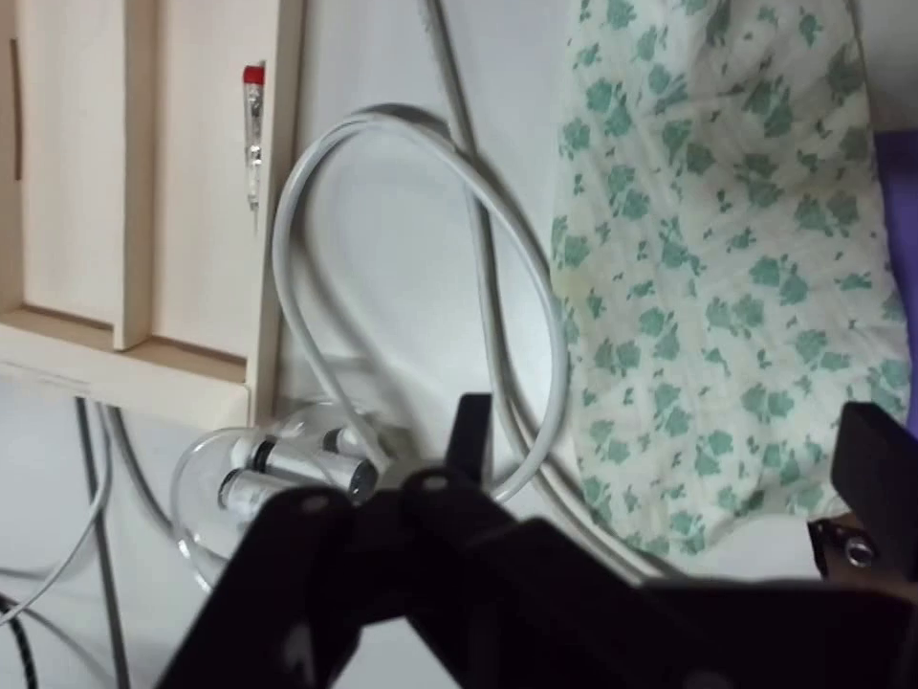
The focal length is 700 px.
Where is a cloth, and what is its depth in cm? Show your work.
Pixel: (726, 257)
Opposite edges: (554, 289), (888, 249)
Size in the image = sqrt((888 - 554)**2 + (289 - 249)**2) = 336 px
True size ~ 15.3 cm
Depth = focal length * true size / size in the image = 700 * 15.3 / 336 = 31.9 cm
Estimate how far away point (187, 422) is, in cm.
41.9
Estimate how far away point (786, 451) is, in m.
0.342
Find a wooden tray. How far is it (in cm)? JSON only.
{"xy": [138, 171], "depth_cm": 40.1}
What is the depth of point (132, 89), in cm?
38.6
